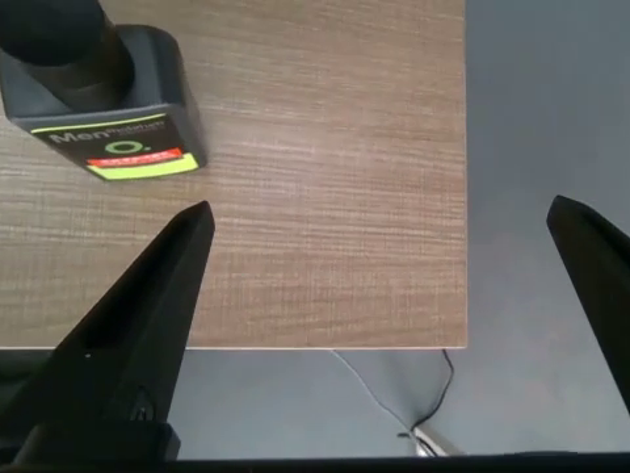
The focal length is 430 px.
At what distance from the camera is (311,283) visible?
27.8 centimetres

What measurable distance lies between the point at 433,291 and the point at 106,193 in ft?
0.710

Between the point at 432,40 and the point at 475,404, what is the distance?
1010 mm

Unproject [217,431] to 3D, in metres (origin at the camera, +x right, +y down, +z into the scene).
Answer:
(-0.218, 0.441, 0.979)

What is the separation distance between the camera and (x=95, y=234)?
0.869ft

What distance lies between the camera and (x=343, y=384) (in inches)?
40.19

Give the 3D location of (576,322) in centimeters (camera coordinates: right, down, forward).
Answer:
(71.6, 23.6, 111.2)

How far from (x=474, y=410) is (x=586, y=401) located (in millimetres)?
335

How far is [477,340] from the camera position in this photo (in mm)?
1071

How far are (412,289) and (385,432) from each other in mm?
873

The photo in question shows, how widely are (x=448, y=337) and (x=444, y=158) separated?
0.402 feet

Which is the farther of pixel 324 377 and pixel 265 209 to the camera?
pixel 324 377

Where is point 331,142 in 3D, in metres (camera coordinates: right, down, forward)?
(0.012, -0.063, 0.287)

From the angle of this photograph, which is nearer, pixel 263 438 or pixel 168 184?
pixel 168 184

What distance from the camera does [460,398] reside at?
1059mm

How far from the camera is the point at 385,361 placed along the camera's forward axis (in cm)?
103.6

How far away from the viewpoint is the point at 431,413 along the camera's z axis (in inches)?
41.23

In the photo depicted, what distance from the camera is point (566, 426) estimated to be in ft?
3.599

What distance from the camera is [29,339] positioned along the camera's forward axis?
253 millimetres

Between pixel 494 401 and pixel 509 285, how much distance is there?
30.2 centimetres
